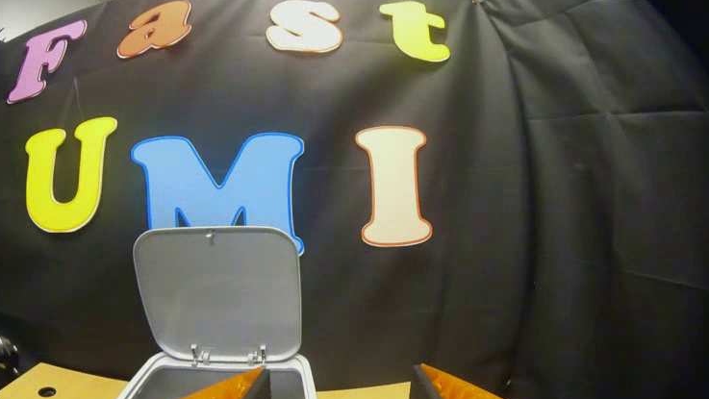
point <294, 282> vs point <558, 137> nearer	point <294, 282>
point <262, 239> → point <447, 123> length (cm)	58.0
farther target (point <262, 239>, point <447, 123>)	point <447, 123>
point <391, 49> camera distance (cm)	70.1
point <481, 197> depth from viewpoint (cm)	71.7
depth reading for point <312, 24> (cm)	65.1
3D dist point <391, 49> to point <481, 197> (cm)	48.0
